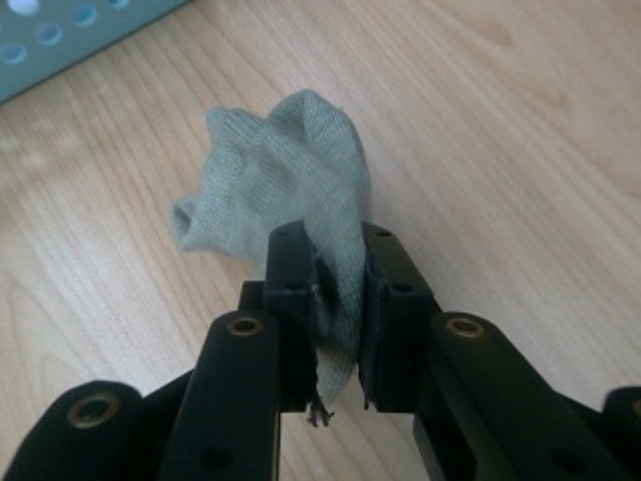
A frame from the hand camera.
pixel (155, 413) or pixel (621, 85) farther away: pixel (621, 85)
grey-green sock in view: true
